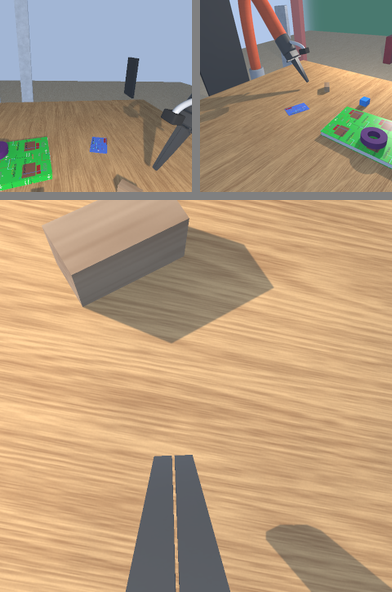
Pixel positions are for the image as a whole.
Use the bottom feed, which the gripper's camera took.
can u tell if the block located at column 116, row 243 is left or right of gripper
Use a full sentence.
Compared with the jaws, the block located at column 116, row 243 is off to the left.

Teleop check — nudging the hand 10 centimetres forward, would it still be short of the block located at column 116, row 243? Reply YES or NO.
NO.

